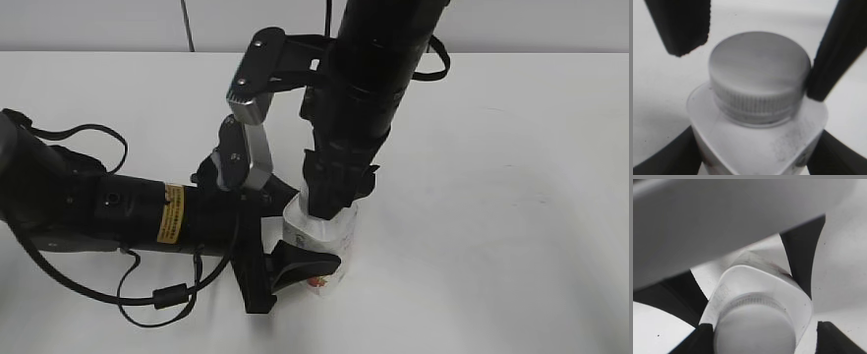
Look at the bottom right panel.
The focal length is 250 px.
Operator: Give me the fingertip distance to the cap at (754, 336). Tell me briefly.
Robot: approx 0.4 inches
